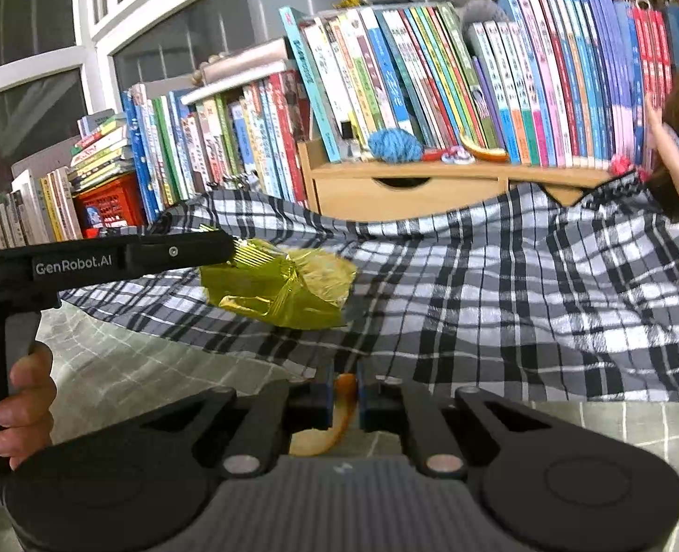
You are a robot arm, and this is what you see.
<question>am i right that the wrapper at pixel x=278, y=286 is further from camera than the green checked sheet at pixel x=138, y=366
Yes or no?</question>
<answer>no</answer>
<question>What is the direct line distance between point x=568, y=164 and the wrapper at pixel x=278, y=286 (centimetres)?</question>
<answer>35.8</answer>
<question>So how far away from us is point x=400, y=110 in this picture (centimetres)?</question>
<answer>41.7</answer>
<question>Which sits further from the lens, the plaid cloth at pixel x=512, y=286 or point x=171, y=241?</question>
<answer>plaid cloth at pixel x=512, y=286</answer>
